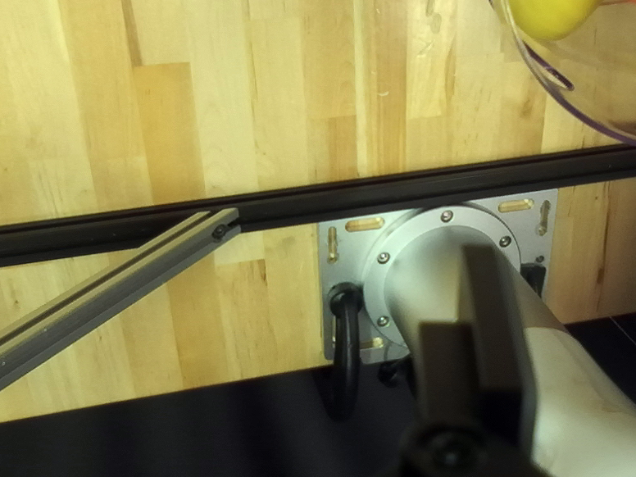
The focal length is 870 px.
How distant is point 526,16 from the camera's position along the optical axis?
0.434 m

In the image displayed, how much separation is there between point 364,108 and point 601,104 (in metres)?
0.176

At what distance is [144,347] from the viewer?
646 mm

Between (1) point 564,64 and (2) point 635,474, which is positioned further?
(1) point 564,64

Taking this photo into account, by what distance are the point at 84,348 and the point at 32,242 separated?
96 millimetres

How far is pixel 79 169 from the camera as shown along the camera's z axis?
577mm

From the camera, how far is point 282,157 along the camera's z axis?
60.3cm

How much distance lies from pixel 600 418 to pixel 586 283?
0.308 m

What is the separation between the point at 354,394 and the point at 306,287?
4.08 inches

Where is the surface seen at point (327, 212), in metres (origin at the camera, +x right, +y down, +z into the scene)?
(0.007, -0.018, 0.617)

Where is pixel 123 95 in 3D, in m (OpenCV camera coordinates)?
(-0.120, -0.088, 0.561)

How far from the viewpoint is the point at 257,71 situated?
57.2cm

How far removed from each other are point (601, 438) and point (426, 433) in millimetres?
334

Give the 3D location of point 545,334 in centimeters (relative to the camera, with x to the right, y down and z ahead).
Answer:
(12.9, 5.4, 48.2)

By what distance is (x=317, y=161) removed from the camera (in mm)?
610

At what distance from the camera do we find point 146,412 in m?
0.988

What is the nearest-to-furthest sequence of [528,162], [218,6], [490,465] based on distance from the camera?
[490,465], [218,6], [528,162]

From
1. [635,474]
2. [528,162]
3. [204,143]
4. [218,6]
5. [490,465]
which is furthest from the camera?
[528,162]

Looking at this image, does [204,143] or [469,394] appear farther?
[204,143]

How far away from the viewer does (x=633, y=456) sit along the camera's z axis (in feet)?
1.298

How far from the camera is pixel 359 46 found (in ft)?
1.900

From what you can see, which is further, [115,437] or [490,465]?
[115,437]

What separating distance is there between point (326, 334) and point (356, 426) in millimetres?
297
